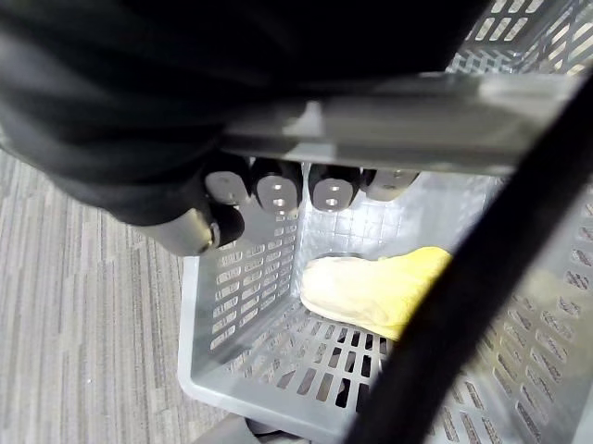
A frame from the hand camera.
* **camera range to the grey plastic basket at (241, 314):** 28.1 cm.
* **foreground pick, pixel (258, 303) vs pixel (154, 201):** Pixel (154, 201).
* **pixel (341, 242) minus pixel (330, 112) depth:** 30.2 cm.
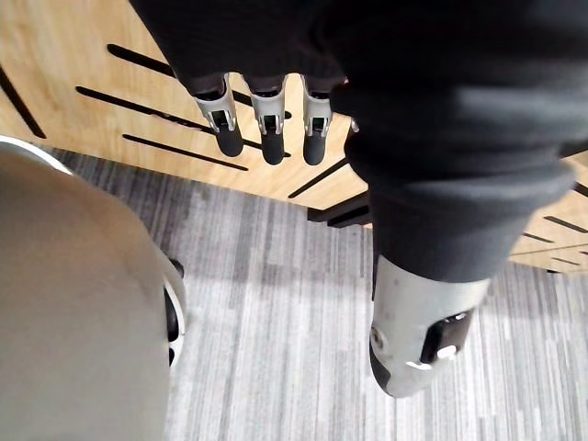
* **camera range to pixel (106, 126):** 43.3 cm.
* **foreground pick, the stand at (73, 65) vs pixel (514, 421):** The stand at (73, 65).
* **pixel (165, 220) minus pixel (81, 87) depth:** 28.7 cm.
